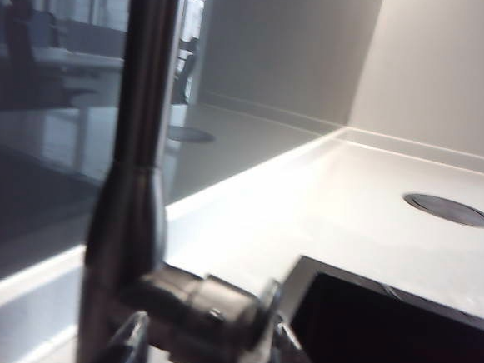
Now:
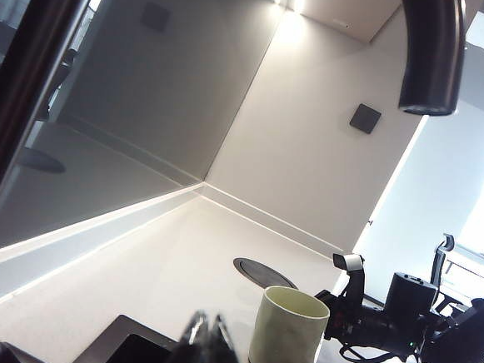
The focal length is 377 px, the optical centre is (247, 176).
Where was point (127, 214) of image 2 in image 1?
[280, 164]
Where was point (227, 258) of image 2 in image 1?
[394, 195]
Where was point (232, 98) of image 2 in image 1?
[359, 24]
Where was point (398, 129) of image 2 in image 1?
out of view
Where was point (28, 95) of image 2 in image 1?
moved
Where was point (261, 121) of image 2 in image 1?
[399, 42]
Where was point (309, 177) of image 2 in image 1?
[473, 92]
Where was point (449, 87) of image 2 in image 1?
out of view
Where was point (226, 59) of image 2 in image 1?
out of view
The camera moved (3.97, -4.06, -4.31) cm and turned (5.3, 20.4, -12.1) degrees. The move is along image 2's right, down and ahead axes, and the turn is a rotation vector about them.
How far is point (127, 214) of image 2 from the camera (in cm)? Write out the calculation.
Match in image 1: (280, 164)
Lens distortion: small
Without the rotation = (280, 164) rotated by (-5.3, -20.4, 12.1) degrees = (142, 192)
Parallax in y = 192 - 214 = -22 px
Pixels from centre = 192 - 176 = 16 px
Depth = (focal length · move down - pixels from centre · move ahead) / parallax = (377 · (-4.06) - 16 · (-4.31)) / (-22) = (-1530.62 - (-68.96)) / (-22) = -1461.66 / (-22) = 66.4 cm
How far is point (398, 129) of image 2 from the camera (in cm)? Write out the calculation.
Match in image 1: out of view, so can't triangulate
Depth ≈ 130.5 cm
